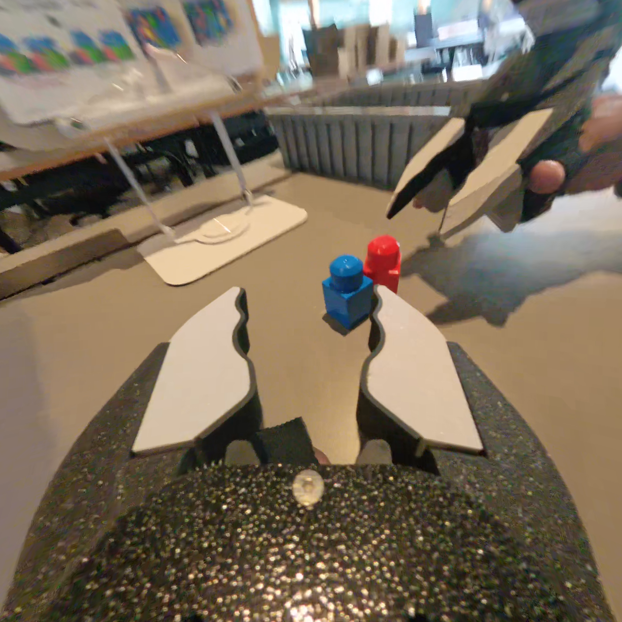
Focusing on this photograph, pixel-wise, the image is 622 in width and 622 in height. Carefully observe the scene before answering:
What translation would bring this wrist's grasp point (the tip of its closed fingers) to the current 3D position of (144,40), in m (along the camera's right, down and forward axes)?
(-0.181, -0.289, 0.134)

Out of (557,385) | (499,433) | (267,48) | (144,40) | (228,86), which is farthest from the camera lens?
(267,48)

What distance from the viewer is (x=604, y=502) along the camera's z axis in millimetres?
130

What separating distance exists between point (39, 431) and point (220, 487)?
252 mm

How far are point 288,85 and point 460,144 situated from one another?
2.305m

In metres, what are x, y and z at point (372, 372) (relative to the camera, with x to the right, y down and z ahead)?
(0.019, 0.019, 0.083)

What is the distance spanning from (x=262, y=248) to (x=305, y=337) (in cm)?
17.2

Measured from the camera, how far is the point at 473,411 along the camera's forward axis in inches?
2.75

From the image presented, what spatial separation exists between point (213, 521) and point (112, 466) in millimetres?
29

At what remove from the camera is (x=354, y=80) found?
6.462ft

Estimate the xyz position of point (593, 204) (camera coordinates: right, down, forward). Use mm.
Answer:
(342, -129, 316)

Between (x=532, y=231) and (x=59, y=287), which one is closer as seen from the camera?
(x=532, y=231)

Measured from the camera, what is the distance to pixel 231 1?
300mm

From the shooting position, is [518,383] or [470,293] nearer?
[518,383]

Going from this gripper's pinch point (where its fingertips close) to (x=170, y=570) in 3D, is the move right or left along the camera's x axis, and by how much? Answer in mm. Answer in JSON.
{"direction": "left", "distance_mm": 20}

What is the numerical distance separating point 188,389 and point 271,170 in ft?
2.020

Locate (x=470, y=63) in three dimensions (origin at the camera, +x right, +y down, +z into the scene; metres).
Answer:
(2.071, -3.226, 3.394)

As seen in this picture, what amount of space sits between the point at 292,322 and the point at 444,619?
0.217 metres

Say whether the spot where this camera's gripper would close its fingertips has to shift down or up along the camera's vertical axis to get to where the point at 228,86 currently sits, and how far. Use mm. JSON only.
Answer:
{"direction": "up", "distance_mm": 281}

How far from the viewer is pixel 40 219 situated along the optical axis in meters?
2.944

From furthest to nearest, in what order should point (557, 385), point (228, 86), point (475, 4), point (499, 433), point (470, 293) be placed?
1. point (475, 4)
2. point (228, 86)
3. point (470, 293)
4. point (557, 385)
5. point (499, 433)

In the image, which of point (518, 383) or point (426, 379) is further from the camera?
point (518, 383)

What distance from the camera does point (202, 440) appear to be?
6.4cm

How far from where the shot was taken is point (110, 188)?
174.1cm

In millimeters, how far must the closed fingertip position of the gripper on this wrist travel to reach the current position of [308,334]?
87

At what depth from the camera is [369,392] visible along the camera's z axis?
76mm

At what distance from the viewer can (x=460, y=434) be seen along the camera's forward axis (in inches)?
2.52
